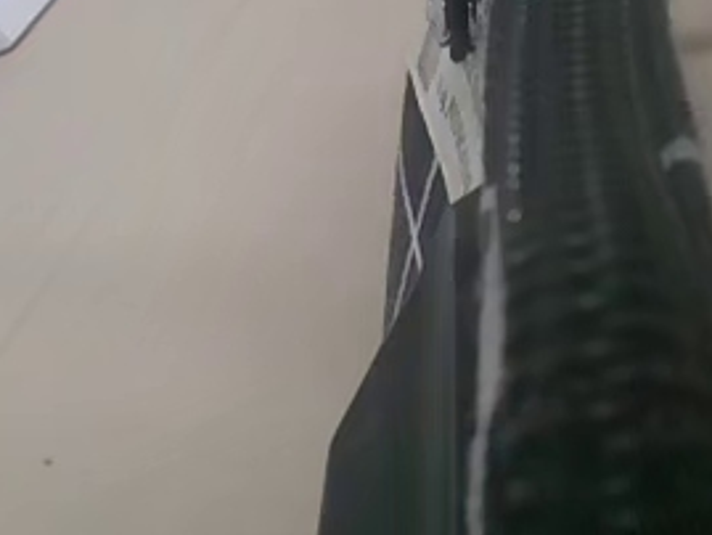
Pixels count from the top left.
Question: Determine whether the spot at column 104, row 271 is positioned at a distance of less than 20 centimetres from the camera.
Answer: no

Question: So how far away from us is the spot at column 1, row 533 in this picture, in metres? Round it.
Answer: 0.26 metres

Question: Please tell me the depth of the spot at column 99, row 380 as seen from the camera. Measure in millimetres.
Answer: 279 millimetres

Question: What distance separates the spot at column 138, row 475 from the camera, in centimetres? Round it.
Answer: 24 centimetres

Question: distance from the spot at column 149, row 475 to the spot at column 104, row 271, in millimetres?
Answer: 97 millimetres

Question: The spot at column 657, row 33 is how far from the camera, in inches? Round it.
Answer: 3 inches

